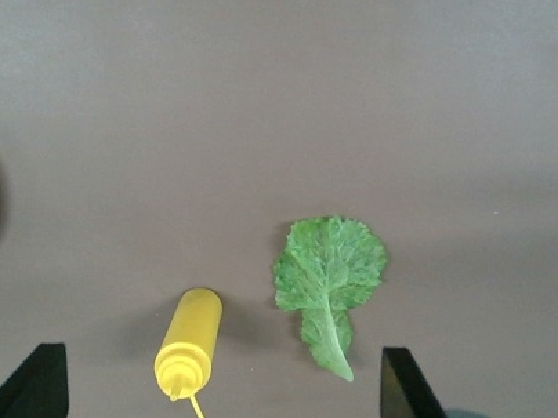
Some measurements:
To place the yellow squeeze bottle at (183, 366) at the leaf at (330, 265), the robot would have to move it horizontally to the right in the image.
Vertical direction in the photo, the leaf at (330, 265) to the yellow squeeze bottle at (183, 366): down.
